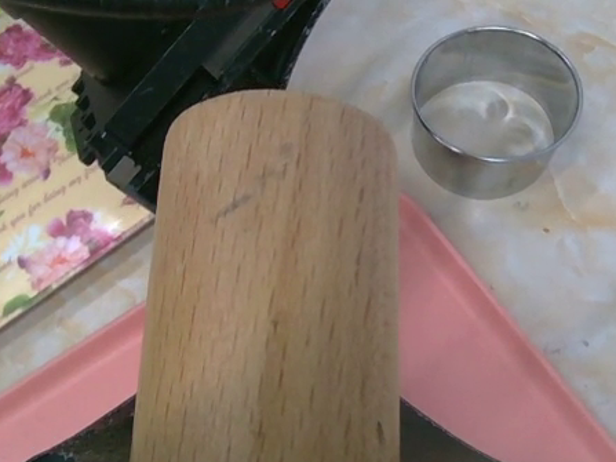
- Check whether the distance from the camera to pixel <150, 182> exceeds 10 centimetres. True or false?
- true
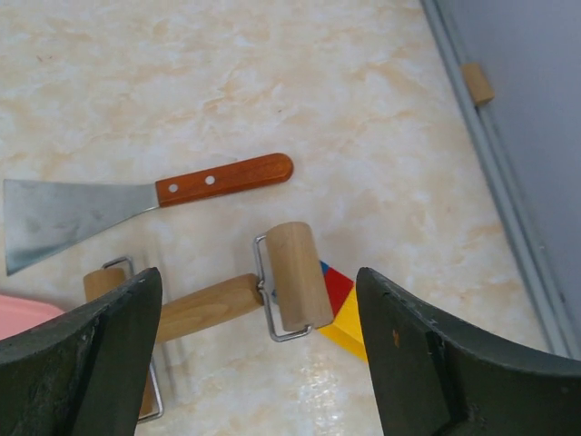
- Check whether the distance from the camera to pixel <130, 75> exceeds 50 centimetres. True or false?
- false
